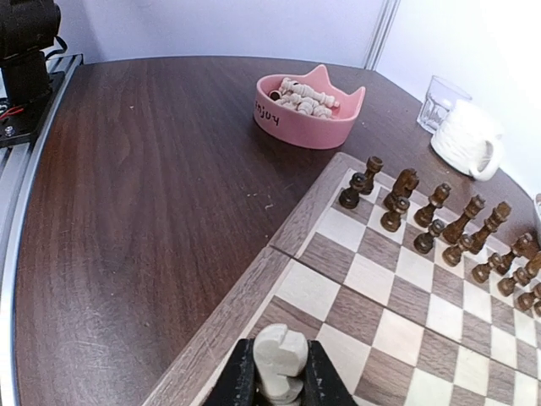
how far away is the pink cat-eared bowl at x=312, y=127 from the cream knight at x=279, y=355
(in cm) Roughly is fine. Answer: 25
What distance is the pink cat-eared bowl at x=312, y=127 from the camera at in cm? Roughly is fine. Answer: 29
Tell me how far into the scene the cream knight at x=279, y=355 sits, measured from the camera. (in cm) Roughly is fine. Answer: 7
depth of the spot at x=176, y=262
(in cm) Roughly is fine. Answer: 18
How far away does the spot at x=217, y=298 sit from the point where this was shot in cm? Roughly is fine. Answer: 17
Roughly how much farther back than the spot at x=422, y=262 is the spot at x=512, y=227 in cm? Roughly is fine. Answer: 11
